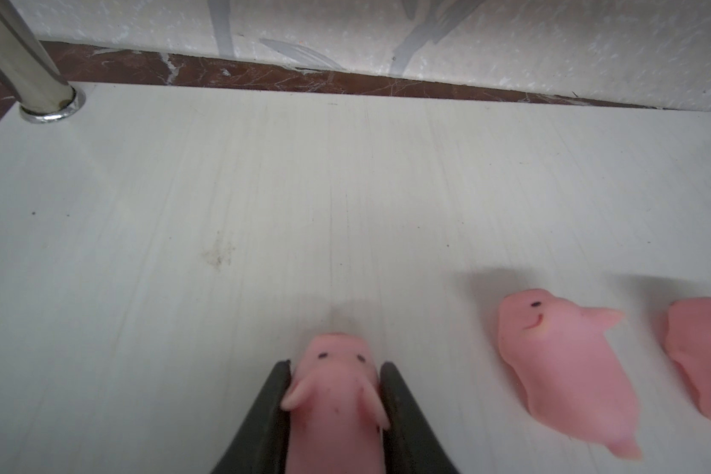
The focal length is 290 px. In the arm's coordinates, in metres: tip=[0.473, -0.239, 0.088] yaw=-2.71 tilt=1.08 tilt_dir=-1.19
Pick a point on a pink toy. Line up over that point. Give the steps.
Pink toy: at (331, 402)
Spot straight below the gripper: (337, 383)
Error right in the picture ~ -0.003 m
Error up in the picture ~ -0.006 m
Picture right, in the arm's axes = (cos(yaw), sin(yaw)) = (cos(-2.71), sin(-2.71)) = (-0.908, -0.418)
Picture up, in the arm's axes = (-sin(yaw), cos(yaw)) = (0.418, -0.908)
Move = error right * picture right + error up * picture up = -0.003 * (-0.908, -0.418) + (-0.006) * (0.418, -0.908) = (0.000, 0.007) m
Target = tip + move = (0.473, -0.239) + (0.000, 0.007) = (0.473, -0.232) m
Length of the move = sqrt(0.000**2 + 0.007**2) = 0.007 m
Lined up already (within 0.02 m)? 0.007 < 0.02, so yes
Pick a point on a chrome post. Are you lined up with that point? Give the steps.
Chrome post: at (4, 48)
Spot straight below the gripper: (337, 383)
Error right in the picture ~ -0.156 m
Error up in the picture ~ 0.125 m
Picture right, in the arm's axes = (cos(yaw), sin(yaw)) = (cos(-2.71), sin(-2.71)) = (-0.908, -0.418)
Picture up, in the arm's axes = (-sin(yaw), cos(yaw)) = (0.418, -0.908)
Move = error right * picture right + error up * picture up = -0.156 * (-0.908, -0.418) + 0.125 * (0.418, -0.908) = (0.194, -0.048) m
Target = tip + move = (0.473, -0.239) + (0.194, -0.048) = (0.667, -0.287) m
Length of the move = sqrt(0.194**2 + (-0.048)**2) = 0.200 m
Lined up (within 0.02 m)? 0.200 >= 0.02, so no
